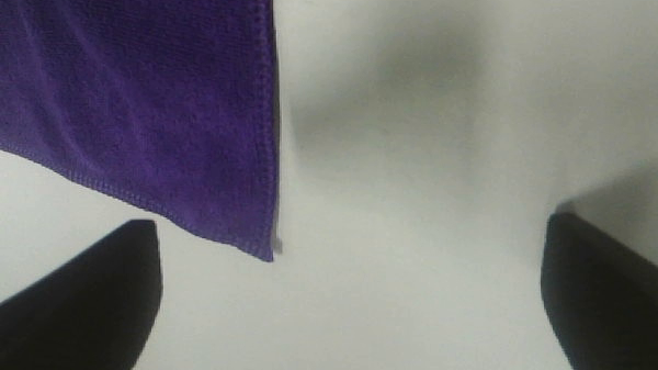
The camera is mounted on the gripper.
Q: how far sideways is the towel seen at (133,34) from the tool tip
A: left by 59 millimetres
Q: Give the along-axis distance from the fingertip plane to the towel seen at (133,34).
A: 50 millimetres
Q: What's the gripper-frame vertical offset between the gripper's line and the towel seen at (133,34)?
A: up by 38 millimetres
